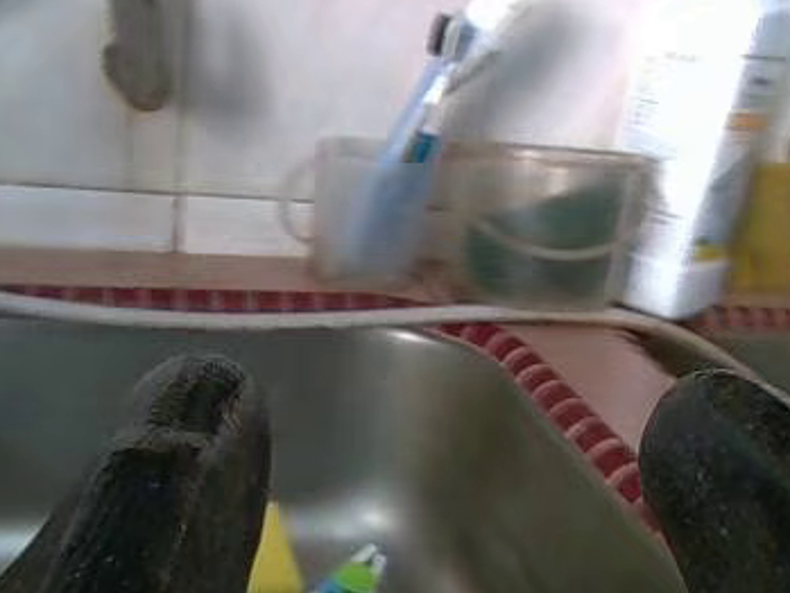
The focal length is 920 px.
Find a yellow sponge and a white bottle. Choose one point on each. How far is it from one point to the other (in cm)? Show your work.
Yellow sponge: at (275, 587), depth: about 49.1 cm
White bottle: at (707, 89), depth: about 52.3 cm
Difference across the image: about 36.9 cm
Depth difference = 52.3 - 49.1 = 3.2 cm
Total distance = sqrt(difference across the image^2 + depth difference^2) = sqrt(36.9^2 + 3.2^2) = 37.0 cm
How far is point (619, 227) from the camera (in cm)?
51.8
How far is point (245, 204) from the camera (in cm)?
56.6
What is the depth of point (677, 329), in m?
0.557
